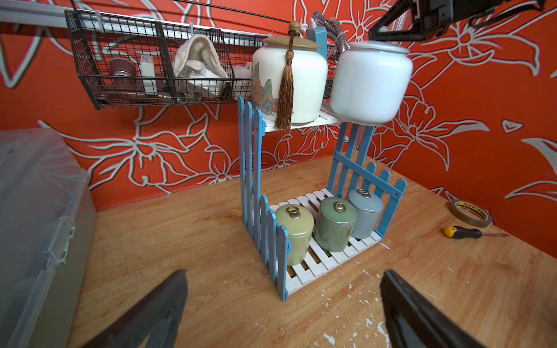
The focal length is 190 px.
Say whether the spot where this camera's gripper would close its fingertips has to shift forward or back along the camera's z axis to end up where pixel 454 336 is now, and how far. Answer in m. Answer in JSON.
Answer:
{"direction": "back", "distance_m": 0.034}

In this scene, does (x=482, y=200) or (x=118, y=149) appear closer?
(x=118, y=149)

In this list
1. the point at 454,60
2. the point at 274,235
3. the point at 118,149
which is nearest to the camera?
the point at 274,235

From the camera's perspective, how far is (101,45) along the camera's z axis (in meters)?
0.387

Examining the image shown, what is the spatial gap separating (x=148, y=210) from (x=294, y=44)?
505 millimetres

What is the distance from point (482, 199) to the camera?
65.2cm

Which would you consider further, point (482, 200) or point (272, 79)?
point (482, 200)

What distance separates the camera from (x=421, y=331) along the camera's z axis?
6.4cm

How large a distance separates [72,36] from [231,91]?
247 millimetres

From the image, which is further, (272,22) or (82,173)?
(272,22)

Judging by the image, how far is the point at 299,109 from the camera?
0.307 m

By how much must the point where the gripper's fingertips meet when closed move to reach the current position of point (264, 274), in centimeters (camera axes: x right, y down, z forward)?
(-3.5, 15.0, 29.9)

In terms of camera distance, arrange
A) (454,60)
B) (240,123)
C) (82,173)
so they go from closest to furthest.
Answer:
(240,123), (82,173), (454,60)

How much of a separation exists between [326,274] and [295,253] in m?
0.087

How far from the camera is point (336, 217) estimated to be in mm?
397

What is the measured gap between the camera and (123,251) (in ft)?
1.335

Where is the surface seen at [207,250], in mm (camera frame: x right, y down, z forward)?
(-162, 167, 426)

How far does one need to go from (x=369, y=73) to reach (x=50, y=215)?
0.527 meters

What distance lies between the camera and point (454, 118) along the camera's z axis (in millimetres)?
677

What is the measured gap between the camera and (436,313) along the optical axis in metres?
0.069

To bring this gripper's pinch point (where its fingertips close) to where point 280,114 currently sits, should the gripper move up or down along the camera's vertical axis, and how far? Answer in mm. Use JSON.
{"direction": "up", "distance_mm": 126}

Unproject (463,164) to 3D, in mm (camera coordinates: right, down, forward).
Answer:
(632, -12, 678)

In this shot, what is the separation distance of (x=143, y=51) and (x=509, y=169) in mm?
1035

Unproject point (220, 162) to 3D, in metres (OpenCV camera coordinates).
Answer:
(-0.199, -0.019, 0.638)

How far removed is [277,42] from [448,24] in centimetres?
22.7

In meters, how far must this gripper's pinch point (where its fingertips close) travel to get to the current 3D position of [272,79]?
0.256

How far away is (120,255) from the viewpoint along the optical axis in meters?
0.398
